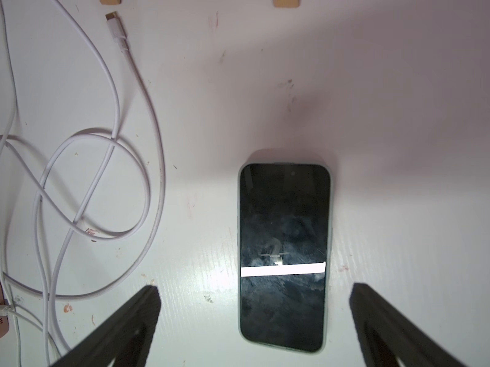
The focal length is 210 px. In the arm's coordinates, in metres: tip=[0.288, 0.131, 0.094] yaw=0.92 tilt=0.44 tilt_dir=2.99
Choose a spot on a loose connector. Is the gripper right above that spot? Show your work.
Loose connector: at (114, 20)
Where the gripper would land: (273, 239)
Error right in the picture ≈ -0.146 m
Error up in the picture ≈ 0.177 m
Picture right, in the arm's axes = (cos(yaw), sin(yaw)) = (cos(0.92), sin(0.92)) = (0.606, 0.796)
Picture up, in the arm's axes = (-sin(yaw), cos(yaw)) = (-0.796, 0.606)
Move = error right · picture right + error up · picture up = -0.146 · (0.606, 0.796) + 0.177 · (-0.796, 0.606) = (-0.229, -0.009) m
Goal = tip + move = (0.288, 0.131) + (-0.229, -0.009) = (0.059, 0.122) m
Length of the move = √((-0.229)² + (-0.009)²) = 0.229 m
Lined up (within 0.02 m)? 0.229 ≥ 0.02, so no
